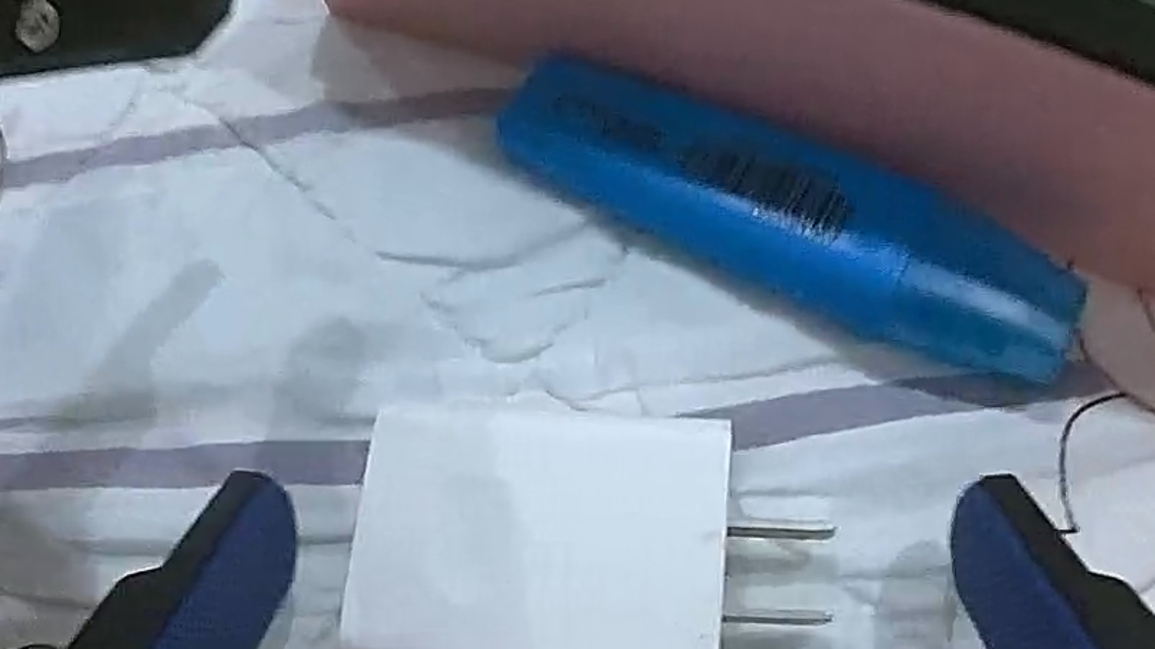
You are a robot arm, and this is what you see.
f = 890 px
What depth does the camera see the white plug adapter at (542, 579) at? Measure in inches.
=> 4.3 in.
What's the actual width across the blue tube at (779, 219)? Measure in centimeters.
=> 2.6 cm.
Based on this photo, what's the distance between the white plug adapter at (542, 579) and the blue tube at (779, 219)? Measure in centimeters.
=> 6.5 cm.
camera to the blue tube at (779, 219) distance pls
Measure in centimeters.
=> 13.8 cm.
